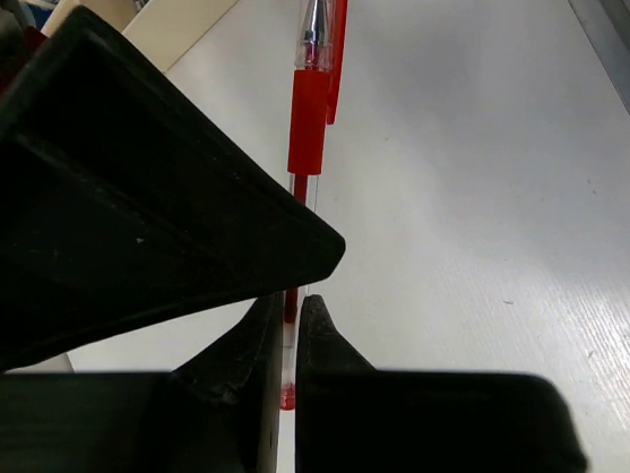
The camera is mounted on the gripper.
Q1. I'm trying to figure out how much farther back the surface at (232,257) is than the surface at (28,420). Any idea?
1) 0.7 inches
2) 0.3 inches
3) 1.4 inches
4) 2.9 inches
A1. 4

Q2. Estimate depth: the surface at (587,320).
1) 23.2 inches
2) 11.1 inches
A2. 2

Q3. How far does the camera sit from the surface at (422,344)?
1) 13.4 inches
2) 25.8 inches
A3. 1

